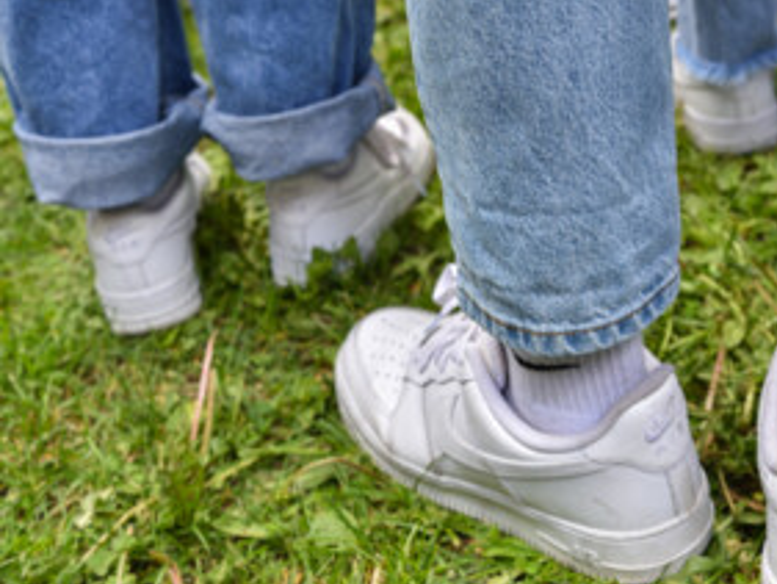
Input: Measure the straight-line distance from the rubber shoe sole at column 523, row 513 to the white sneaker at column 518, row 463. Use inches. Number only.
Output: 2.0
